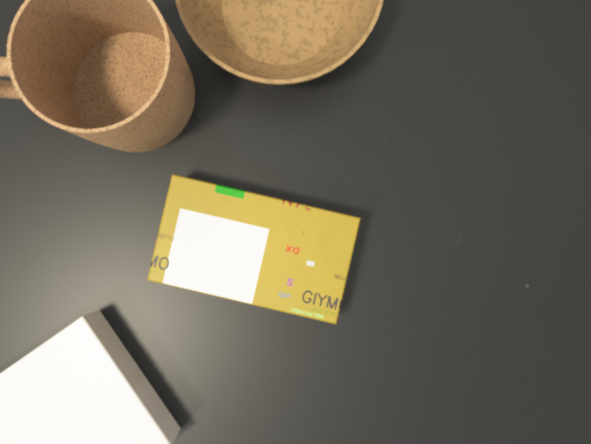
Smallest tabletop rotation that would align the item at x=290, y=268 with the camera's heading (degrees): 81 deg
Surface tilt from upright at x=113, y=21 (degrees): 3 deg
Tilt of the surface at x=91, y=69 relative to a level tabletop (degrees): 0 deg
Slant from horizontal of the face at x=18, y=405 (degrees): 0 deg
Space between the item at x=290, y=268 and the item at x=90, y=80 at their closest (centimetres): 2.2 cm
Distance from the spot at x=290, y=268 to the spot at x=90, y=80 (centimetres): 16.9 cm
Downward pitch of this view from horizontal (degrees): 89 deg
